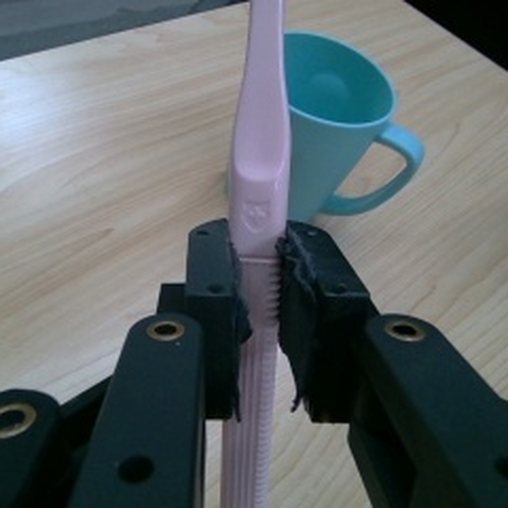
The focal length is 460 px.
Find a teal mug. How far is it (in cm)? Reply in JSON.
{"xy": [337, 136], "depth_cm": 24.6}
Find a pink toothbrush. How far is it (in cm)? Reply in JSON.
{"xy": [259, 180], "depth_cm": 9.8}
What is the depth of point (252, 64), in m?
0.10
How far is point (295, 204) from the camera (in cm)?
30.0
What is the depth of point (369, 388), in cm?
7.5
